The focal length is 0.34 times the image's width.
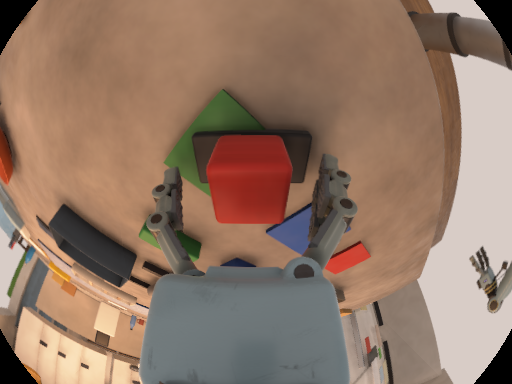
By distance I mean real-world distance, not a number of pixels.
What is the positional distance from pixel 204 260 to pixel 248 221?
0.21m

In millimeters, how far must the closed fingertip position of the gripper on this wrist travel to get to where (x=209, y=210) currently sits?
85

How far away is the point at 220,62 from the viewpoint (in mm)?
105

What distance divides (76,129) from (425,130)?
0.42 m

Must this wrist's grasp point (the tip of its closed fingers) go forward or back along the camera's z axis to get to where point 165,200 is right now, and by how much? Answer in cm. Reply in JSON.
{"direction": "back", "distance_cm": 3.9}

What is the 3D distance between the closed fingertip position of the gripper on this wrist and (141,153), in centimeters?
11.5

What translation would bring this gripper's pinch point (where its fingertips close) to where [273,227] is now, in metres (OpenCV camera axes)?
(0.029, 0.060, 0.075)

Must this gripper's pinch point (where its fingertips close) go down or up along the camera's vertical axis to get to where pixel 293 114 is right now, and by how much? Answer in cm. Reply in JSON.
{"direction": "up", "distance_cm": 5.0}

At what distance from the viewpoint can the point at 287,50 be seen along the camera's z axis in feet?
0.33

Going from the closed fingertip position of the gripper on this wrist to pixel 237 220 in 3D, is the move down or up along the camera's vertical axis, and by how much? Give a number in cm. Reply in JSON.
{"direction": "down", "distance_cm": 3.4}

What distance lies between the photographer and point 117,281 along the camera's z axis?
0.31m

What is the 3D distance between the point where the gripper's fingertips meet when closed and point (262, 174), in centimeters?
5.1

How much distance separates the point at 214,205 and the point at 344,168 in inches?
5.39

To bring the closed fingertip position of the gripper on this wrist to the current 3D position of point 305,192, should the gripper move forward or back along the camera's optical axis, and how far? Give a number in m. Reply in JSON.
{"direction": "forward", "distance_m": 0.043}

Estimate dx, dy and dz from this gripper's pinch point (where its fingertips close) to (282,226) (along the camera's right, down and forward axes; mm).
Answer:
(40, 58, 70)

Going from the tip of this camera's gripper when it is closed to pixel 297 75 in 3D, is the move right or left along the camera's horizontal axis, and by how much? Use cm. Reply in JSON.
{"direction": "right", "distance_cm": 3.8}

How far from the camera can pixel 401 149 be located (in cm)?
14.9

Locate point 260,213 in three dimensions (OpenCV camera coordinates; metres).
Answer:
(0.003, 0.014, 0.115)

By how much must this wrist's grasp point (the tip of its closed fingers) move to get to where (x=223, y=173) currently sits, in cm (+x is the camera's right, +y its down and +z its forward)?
(-1.1, 0.4, -5.1)

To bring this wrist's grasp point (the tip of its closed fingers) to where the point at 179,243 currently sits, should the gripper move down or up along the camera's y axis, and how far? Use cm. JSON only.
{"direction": "down", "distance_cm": 4.1}
